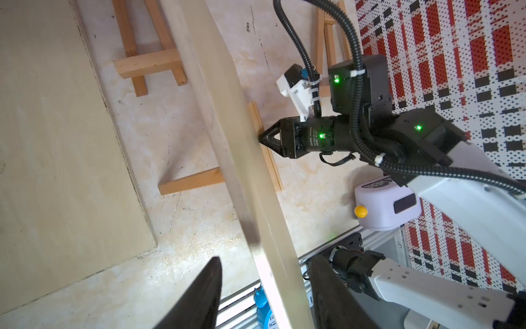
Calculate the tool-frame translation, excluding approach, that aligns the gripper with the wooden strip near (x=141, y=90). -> Go 9.1 inches to the left and 1.8 inches up.
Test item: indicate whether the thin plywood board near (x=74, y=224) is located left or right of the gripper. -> For the thin plywood board near (x=74, y=224), it's left.
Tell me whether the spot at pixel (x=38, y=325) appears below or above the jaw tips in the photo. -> The spot at pixel (x=38, y=325) appears below the jaw tips in the photo.
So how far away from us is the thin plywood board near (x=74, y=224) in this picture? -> Maybe 12.0 inches.
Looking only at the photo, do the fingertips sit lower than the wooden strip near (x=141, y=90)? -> Yes.
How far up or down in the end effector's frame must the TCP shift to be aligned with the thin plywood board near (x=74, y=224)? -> The gripper's vertical error to the thin plywood board near (x=74, y=224), expressed in its own frame, is 5.3 inches down.
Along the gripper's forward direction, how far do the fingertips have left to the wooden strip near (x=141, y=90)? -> 11.8 inches forward.
